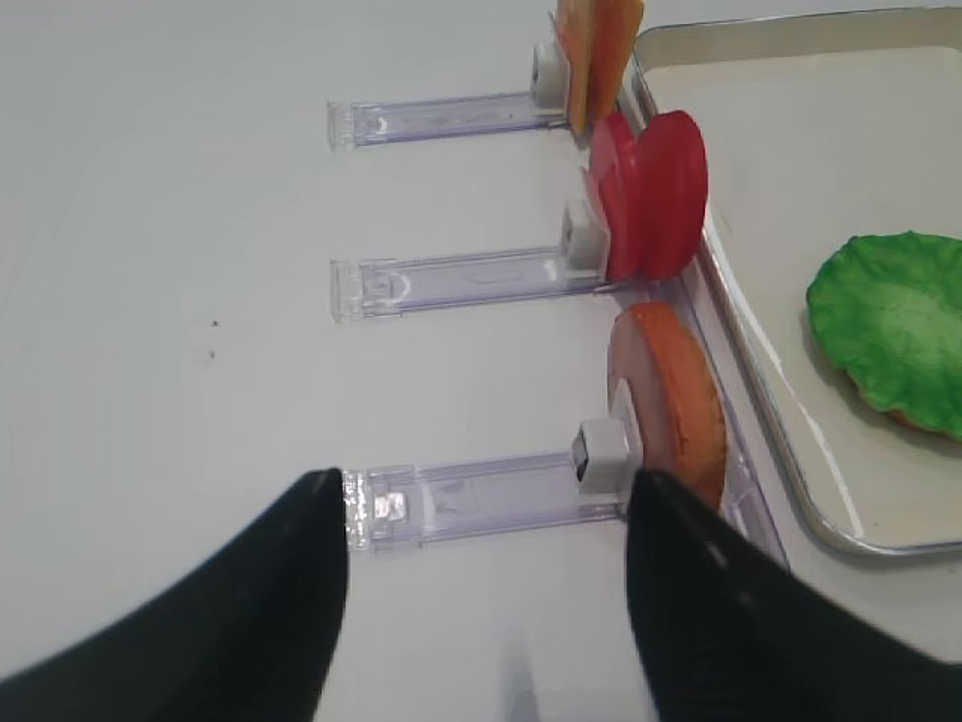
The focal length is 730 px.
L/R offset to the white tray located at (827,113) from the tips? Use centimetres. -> 22.2 cm to the right
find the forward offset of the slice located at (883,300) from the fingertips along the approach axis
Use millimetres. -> 242 mm
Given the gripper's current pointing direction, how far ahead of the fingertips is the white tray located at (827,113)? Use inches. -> 15.1 in
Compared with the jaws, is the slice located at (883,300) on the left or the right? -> right
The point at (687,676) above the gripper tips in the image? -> no
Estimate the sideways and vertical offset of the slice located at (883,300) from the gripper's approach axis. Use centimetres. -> 19.9 cm to the right, 5.0 cm down
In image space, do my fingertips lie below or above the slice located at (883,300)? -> below
